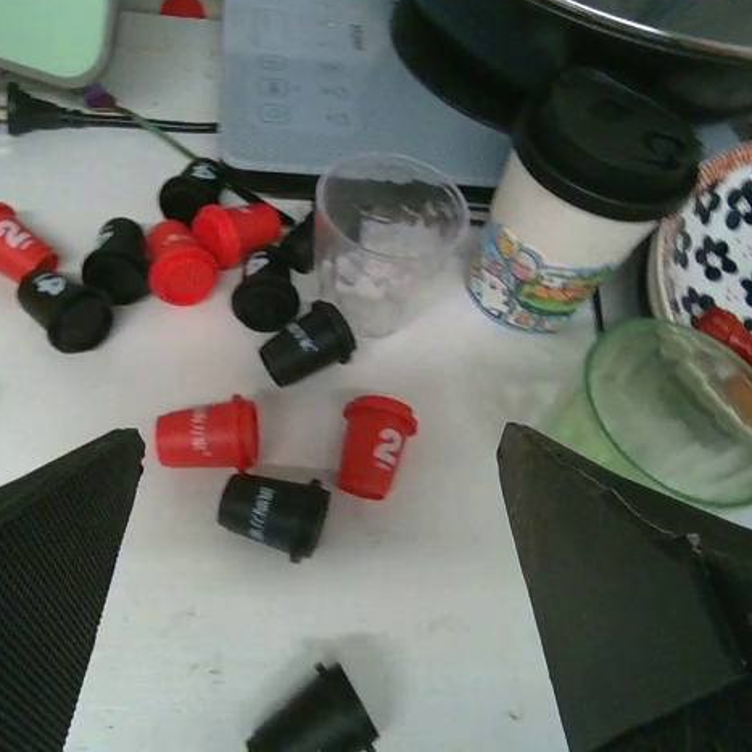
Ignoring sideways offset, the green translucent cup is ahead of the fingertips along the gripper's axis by 9.2cm.
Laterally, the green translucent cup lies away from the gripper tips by 16.7cm to the right.
